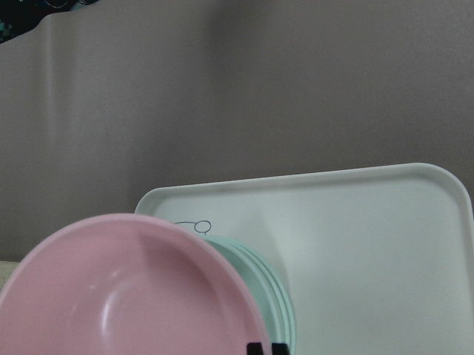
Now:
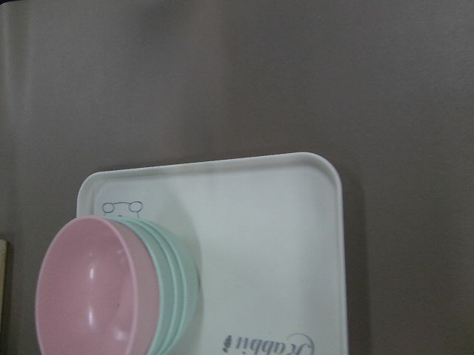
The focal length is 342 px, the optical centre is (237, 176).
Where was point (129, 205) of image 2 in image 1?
[194, 225]
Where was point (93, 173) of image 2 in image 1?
[152, 189]
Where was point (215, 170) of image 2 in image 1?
[301, 184]
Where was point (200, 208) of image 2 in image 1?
[284, 227]
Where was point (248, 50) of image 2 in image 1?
[337, 54]
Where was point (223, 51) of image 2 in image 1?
[306, 55]
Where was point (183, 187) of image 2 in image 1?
[262, 204]
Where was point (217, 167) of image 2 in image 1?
[304, 181]
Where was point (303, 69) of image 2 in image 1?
[406, 72]
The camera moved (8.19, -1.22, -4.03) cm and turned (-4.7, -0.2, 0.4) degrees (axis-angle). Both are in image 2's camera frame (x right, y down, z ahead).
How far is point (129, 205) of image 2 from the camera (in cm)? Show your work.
Match in image 1: (194, 225)
Lens distortion: small
Corrected for the turn = (194, 225) rotated by (4.7, 0.2, -0.4) degrees = (196, 197)
Shift in x = 196 - 129 = 67 px
Pixels from centre = 196 - 237 = -41 px
Depth = (focal length * move right - pixels from centre * move ahead) / shift = (342 * 8.19 - (-41) * (-4.03)) / 67 = (2800.98 - 165.23) / 67 = 2635.75 / 67 = 39.3 cm
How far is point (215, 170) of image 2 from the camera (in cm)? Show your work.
Match in image 1: (301, 184)
Lens distortion: small
Corrected for the turn = (301, 184) rotated by (4.7, 0.2, -0.4) degrees = (302, 155)
Shift in x = 302 - 215 = 87 px
Pixels from centre = 302 - 237 = 65 px
Depth = (focal length * move right - pixels from centre * move ahead) / shift = (342 * 8.19 - 65 * (-4.03)) / 87 = (2800.98 - (-261.95)) / 87 = 3062.93 / 87 = 35.2 cm
